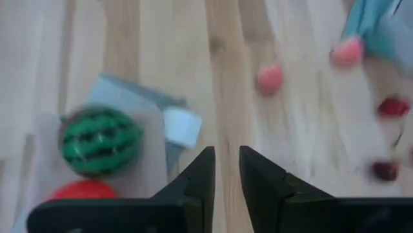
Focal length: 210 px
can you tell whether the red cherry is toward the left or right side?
Left.
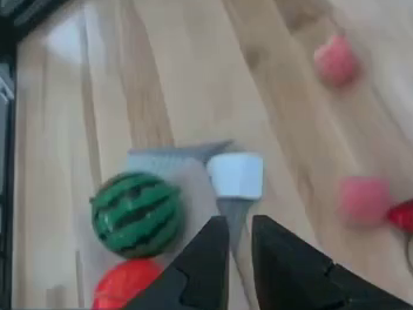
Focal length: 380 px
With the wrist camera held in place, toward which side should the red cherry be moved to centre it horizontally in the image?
Left.
